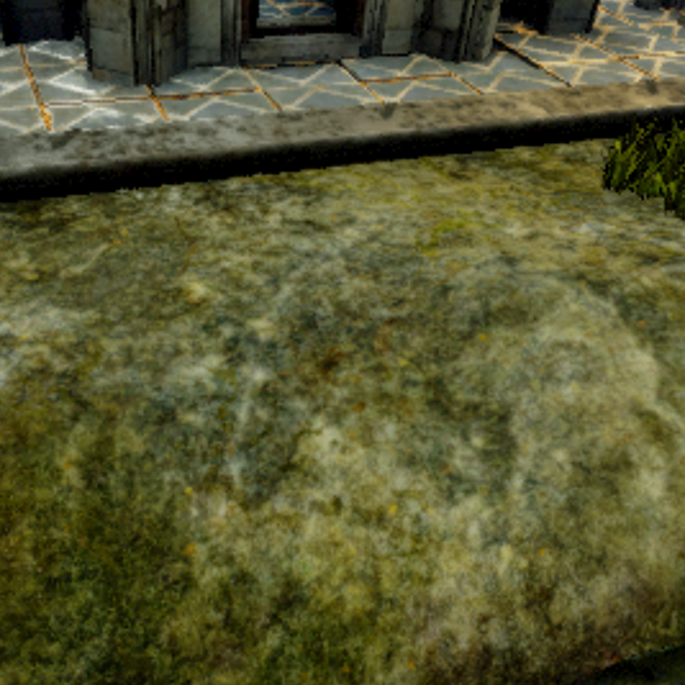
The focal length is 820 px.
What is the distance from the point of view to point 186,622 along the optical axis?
169 inches

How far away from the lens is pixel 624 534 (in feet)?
14.6

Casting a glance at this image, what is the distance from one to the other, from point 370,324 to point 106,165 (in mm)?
2762

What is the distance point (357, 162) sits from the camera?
762cm

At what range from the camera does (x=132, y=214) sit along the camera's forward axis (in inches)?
253

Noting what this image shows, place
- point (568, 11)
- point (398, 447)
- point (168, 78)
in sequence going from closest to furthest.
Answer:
point (398, 447)
point (168, 78)
point (568, 11)

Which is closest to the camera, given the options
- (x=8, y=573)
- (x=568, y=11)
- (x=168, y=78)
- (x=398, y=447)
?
(x=8, y=573)

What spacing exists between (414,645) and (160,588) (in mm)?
1400

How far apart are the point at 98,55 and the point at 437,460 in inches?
224

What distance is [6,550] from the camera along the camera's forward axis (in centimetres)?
422

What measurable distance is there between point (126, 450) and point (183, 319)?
43.6 inches

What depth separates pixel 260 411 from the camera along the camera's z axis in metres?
4.83

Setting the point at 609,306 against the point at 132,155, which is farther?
the point at 132,155

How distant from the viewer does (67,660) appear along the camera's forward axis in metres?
4.07

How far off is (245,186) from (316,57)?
9.64 feet

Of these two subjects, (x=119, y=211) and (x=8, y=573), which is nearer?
(x=8, y=573)

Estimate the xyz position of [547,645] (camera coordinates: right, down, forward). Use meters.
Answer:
(1.05, 1.60, 4.35)

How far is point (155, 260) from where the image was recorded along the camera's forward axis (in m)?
5.88

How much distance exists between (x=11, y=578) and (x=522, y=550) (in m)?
2.74

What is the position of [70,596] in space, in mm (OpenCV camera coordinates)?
(-1478, 1378, 4214)

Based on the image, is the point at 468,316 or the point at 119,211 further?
the point at 119,211

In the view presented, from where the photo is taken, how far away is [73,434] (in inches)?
181

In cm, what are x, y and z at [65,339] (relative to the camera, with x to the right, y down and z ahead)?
(-180, -1, 513)
